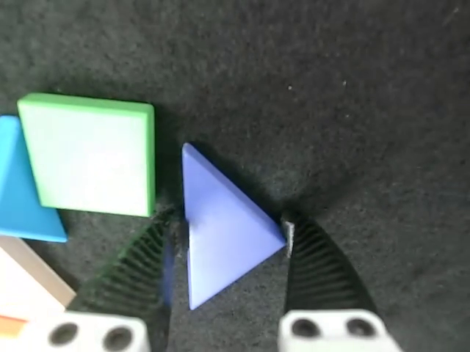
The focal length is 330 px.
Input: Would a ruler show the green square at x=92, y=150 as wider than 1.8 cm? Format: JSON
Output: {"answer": true}
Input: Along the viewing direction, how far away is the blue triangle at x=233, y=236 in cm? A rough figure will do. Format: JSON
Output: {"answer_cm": 11}
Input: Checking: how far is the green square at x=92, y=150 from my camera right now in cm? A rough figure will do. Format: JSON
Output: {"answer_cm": 10}
